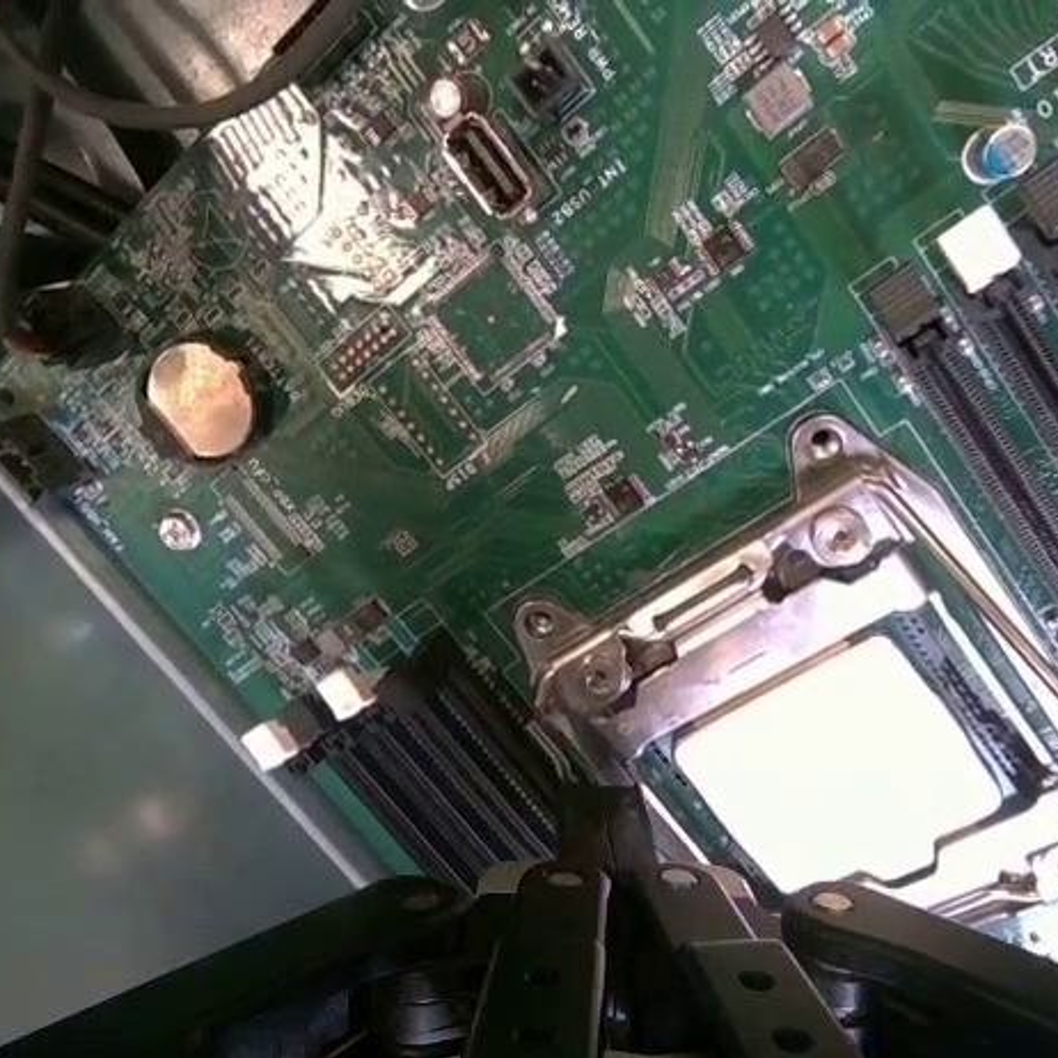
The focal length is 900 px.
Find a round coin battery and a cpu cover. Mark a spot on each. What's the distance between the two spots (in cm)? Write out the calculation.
Round coin battery: at (207, 392), depth ≈ 15.1 cm
Cpu cover: at (779, 575), depth ≈ 14.2 cm
Gap in the image plane ≈ 9.8 cm
Depth gap = 15.1 - 14.2 = 0.9 cm
Total distance = √(gap in the image plane² + depth gap²) = √(9.8² + 0.9²) = 9.8 cm
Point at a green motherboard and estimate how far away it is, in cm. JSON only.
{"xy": [482, 342], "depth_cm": 14.3}
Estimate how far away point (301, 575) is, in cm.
16.7
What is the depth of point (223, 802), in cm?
16.7
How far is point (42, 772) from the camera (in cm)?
14.3
